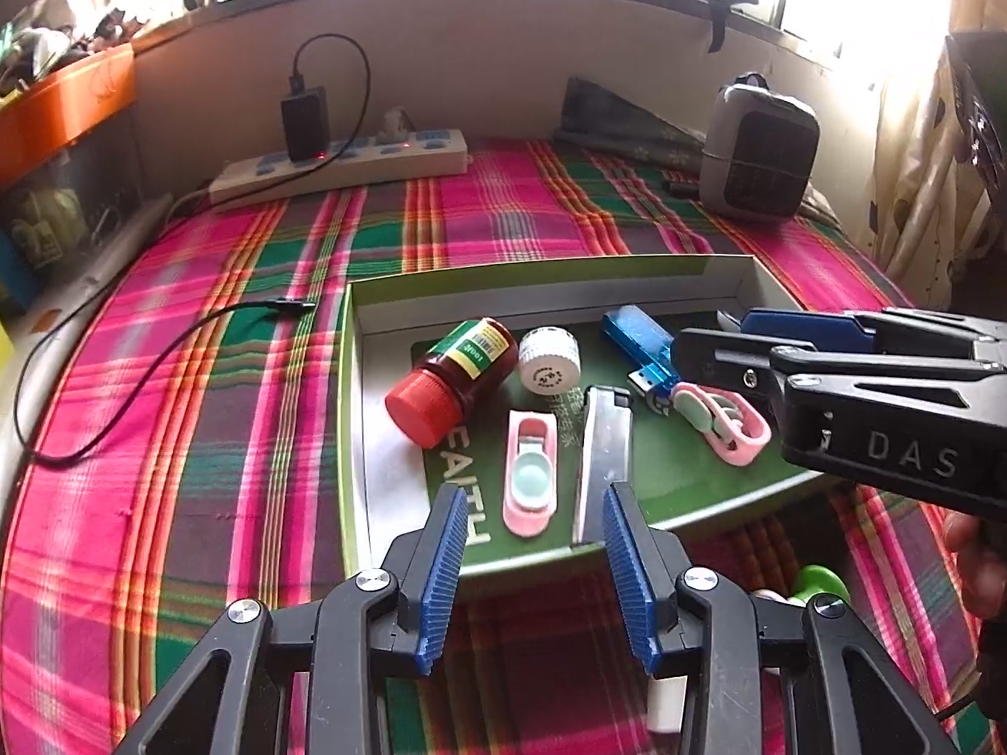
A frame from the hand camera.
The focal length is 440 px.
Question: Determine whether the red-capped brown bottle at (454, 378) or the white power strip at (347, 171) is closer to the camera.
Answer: the red-capped brown bottle

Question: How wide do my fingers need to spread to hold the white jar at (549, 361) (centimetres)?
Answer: 2.7 centimetres

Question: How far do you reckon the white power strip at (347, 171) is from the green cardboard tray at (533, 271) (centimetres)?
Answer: 24.5 centimetres

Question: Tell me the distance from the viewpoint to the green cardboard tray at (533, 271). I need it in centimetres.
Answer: 22.1 centimetres

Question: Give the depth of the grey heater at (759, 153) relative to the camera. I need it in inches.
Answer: 12.4 inches

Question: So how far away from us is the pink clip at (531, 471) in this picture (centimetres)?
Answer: 15.2 centimetres

